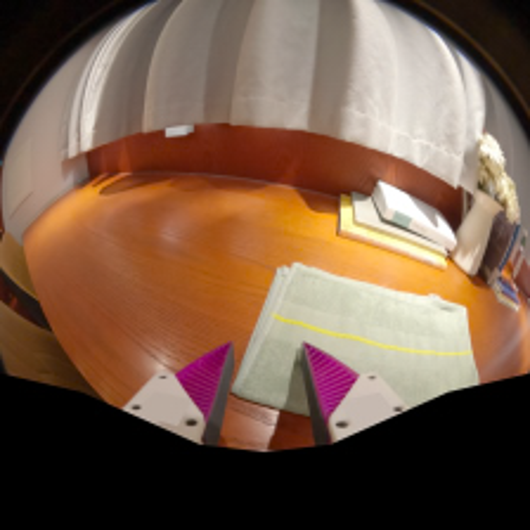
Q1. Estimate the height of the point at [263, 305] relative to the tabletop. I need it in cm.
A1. 0.0 cm.

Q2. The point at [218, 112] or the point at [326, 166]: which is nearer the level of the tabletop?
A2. The point at [326, 166].

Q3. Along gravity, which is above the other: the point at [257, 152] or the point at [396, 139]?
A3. The point at [396, 139].

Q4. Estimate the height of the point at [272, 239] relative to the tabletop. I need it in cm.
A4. 0.0 cm.

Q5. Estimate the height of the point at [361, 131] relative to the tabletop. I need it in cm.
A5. 20.4 cm.

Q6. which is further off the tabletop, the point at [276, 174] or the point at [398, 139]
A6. The point at [398, 139].

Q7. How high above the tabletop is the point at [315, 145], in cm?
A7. 13.2 cm.

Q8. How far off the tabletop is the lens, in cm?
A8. 20.3 cm.

